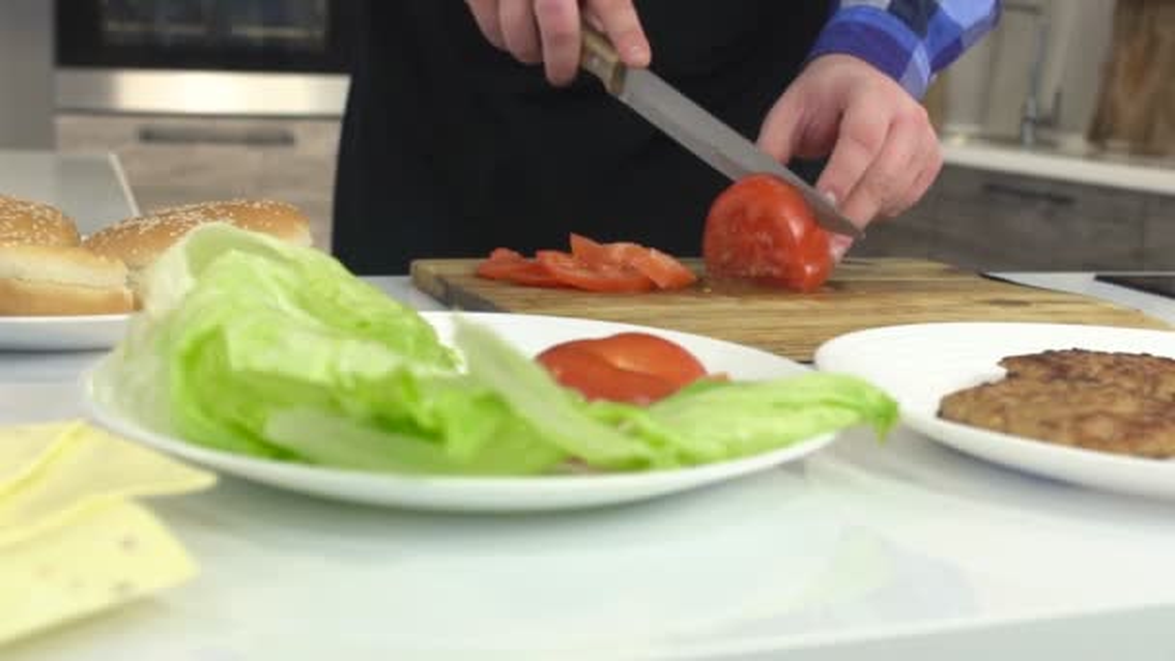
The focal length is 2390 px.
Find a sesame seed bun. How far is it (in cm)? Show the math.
Location: (186, 219)
Edges: (82, 244), (304, 215)
Span in pixels = √((304 − 82)² + (244 − 215)²) = 224 px
Physical span ≈ 11.2 cm
Depth = focal length × physical span / span in pixels = 2390 × 11.2 / 224 = 119.5 cm
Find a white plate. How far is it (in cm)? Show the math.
Location: (495, 488)
Edges: (101, 424), (831, 435)
Span in pixels = √((831 − 101)² + (435 − 424)²) = 730 px
Physical span ≈ 23.3 cm
Depth = focal length × physical span / span in pixels = 2390 × 23.3 / 730 = 76.3 cm
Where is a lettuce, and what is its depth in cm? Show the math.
Location: (402, 381)
Edges: (124, 341), (884, 428)
Span in pixels = √((884 − 124)² + (428 − 341)²) = 765 px
Physical span ≈ 24.7 cm
Depth = focal length × physical span / span in pixels = 2390 × 24.7 / 765 = 77.2 cm
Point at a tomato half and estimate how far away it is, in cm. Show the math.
Location: (623, 368)
Edges: (538, 360), (704, 370)
Span in pixels = √((704 − 538)² + (370 − 360)²) = 166 px
Physical span ≈ 6.0 cm
Depth = focal length × physical span / span in pixels = 2390 × 6.0 / 166 = 86.4 cm
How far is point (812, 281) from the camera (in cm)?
150.5
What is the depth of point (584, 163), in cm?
181.0
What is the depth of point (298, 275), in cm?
85.4
